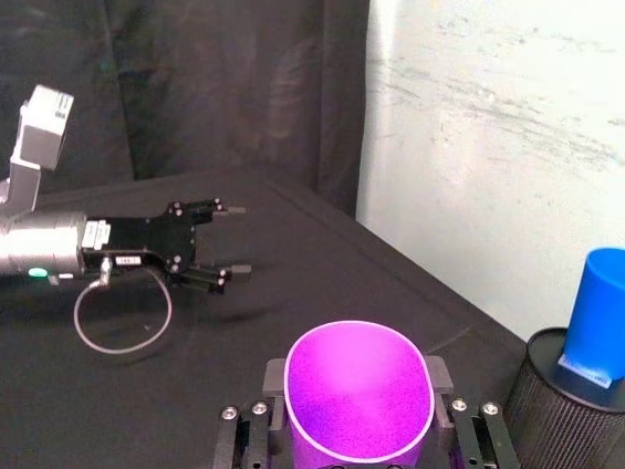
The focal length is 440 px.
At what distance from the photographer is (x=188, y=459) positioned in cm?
34.3

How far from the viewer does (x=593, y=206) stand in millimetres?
637

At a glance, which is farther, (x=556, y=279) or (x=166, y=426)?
(x=556, y=279)

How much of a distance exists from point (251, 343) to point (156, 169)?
0.51m

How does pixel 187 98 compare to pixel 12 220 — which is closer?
pixel 12 220

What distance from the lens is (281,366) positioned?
15.6 cm

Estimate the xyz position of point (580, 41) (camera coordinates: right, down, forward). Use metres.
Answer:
(0.381, -0.275, 0.606)

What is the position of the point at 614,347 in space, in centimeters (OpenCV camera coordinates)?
(20.8, 7.8, 29.2)

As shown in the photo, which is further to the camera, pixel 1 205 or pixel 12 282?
pixel 12 282

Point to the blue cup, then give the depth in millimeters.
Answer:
[617, 318], 280 millimeters

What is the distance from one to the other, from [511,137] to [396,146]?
0.31m

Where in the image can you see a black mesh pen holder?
(568, 412)

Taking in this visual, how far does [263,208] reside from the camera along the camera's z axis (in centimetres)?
73.9

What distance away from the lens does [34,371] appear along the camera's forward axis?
0.41 metres

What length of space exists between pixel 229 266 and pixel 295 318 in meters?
0.14

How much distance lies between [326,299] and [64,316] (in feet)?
0.96

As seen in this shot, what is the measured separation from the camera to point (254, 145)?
0.92 meters

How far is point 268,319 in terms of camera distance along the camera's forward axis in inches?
19.48

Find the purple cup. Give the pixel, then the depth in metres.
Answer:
[357, 395], 0.170 metres

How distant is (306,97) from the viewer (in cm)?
89.5
